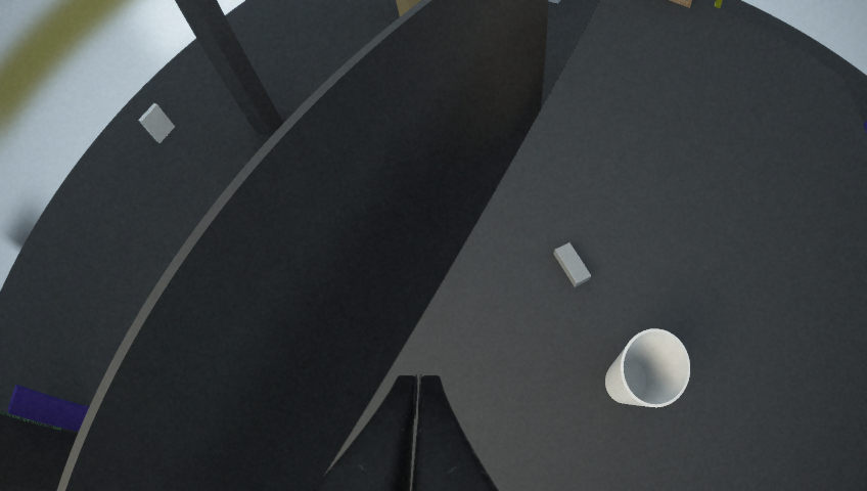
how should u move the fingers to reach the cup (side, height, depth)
right 10 inches, down 6 inches and forward 8 inches
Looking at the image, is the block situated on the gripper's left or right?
right
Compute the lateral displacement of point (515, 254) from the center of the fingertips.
right 4 inches
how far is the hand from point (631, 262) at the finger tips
approximately 17 inches
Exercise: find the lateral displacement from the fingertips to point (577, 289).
right 7 inches
